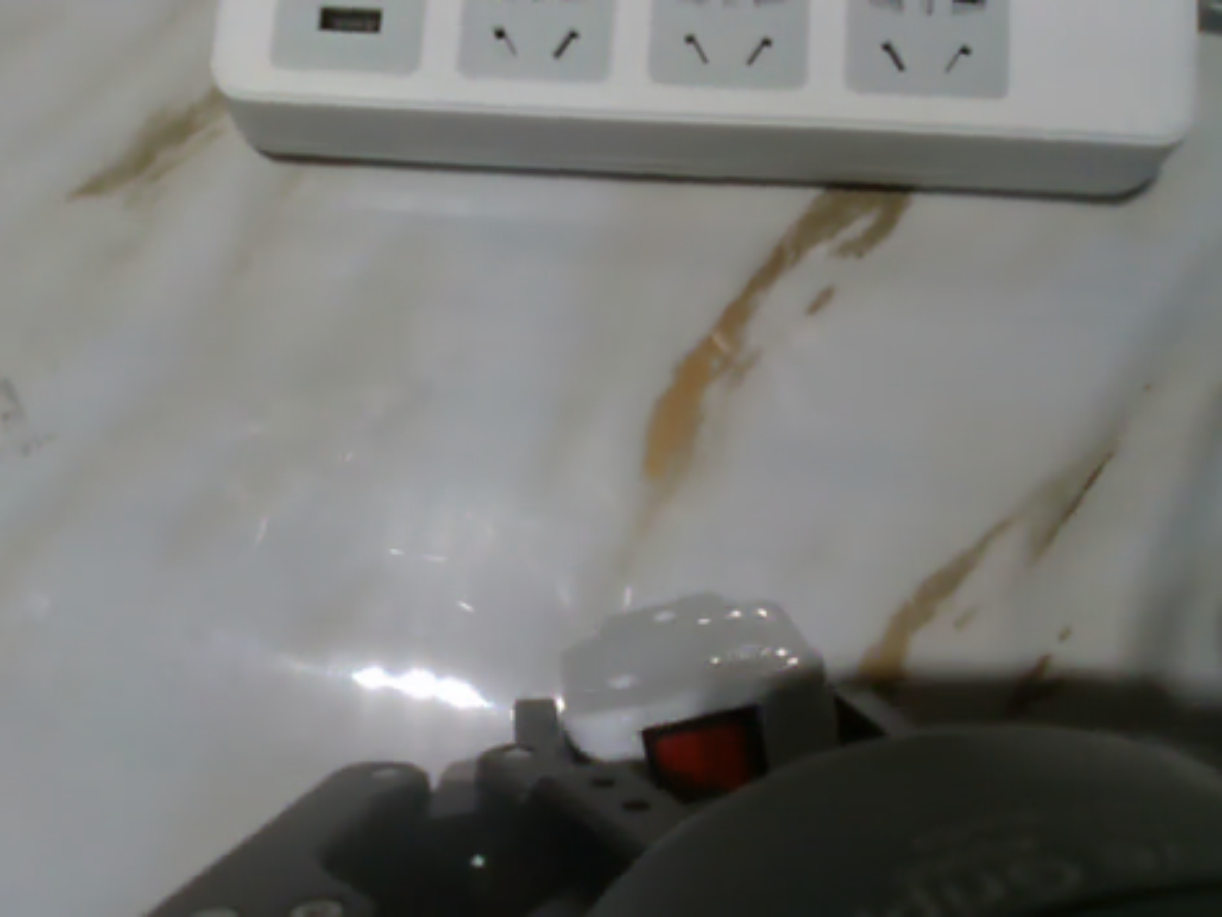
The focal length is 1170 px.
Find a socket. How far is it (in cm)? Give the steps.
Location: (710, 79)
Endpoints: (651, 36), (806, 36)
Size in the image = 806 - 651 = 155 px
Real size ≈ 3.3 cm
Depth = focal length · real size / size in the image = 1170 · 3.3 / 155 = 24.9 cm
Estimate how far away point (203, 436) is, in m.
0.279
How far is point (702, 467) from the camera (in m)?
0.269
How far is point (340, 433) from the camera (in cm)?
27.7
